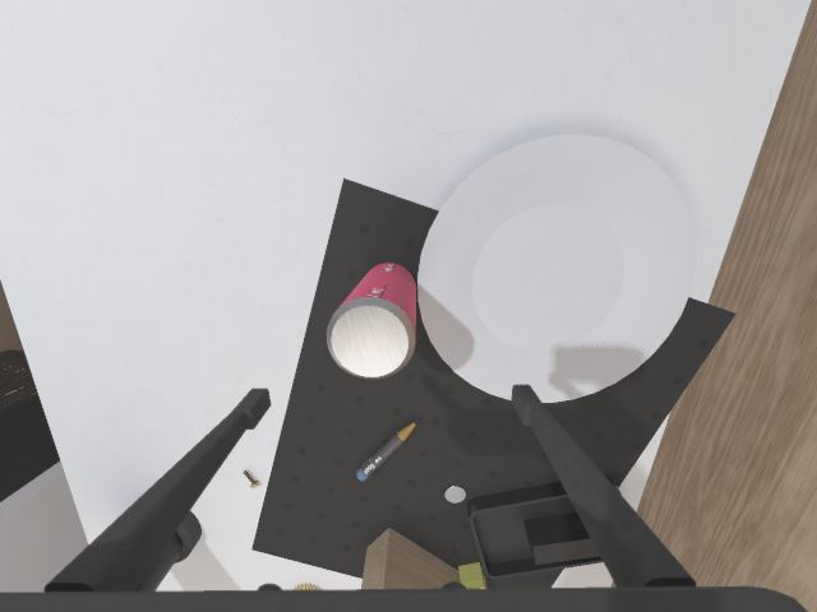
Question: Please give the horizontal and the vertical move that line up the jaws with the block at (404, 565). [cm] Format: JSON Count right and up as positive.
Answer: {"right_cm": 0.2, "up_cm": -32.5}

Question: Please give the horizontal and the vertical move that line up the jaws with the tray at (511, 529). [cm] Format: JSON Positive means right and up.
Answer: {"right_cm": 13.7, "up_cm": -30.4}

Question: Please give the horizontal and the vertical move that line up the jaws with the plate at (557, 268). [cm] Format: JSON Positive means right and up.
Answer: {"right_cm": 14.8, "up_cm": 2.8}

